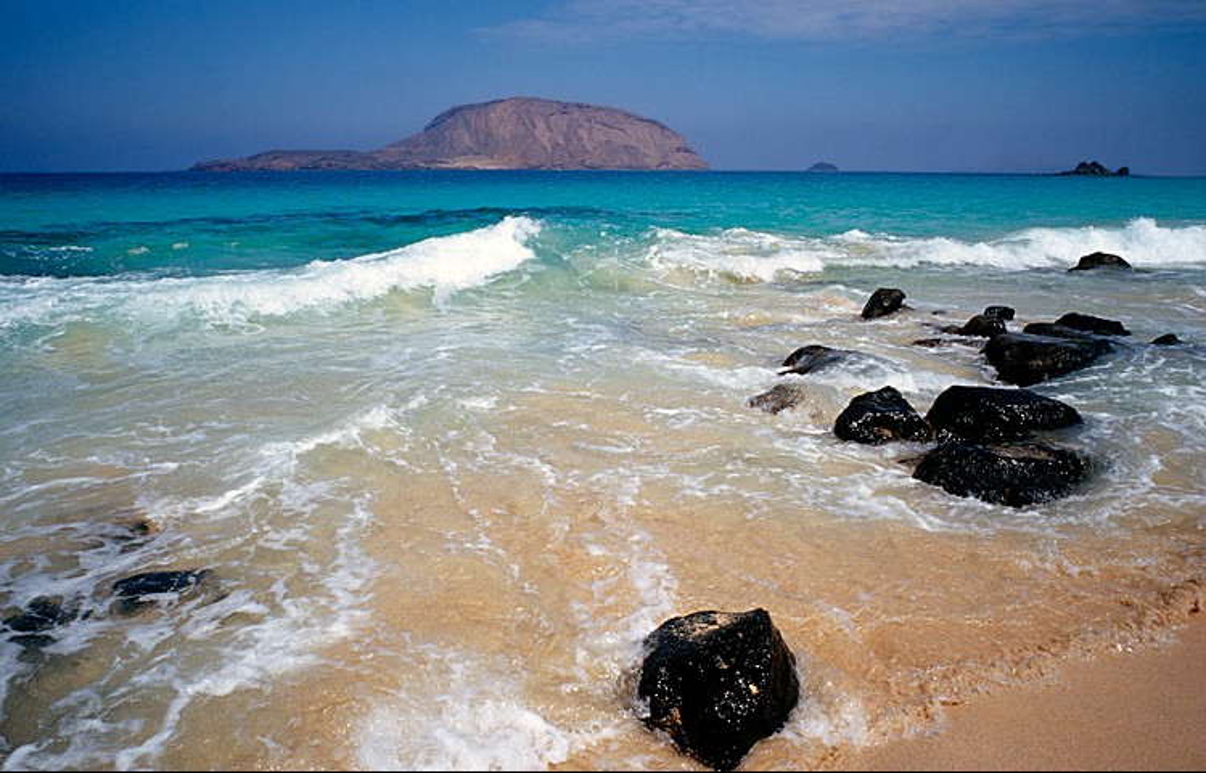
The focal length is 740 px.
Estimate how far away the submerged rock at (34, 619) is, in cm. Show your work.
Opposite edges: (11, 642), (70, 603)
True span ≈ 36.4 cm
Span in the image = √((70 - 11)² + (642 - 603)²) = 71 px
Depth = focal length · true span / span in the image = 740 · 36.4 / 71 = 379.4 cm
